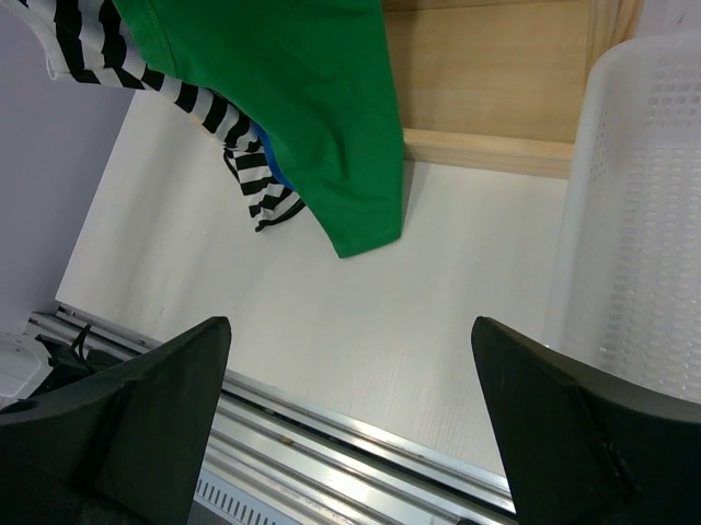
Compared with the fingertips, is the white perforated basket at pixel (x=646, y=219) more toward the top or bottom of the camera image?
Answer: Top.
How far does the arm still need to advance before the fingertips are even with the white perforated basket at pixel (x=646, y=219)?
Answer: Approx. 8 in.
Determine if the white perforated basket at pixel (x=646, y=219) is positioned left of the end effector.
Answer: No.
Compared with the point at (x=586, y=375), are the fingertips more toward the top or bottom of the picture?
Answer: Top.
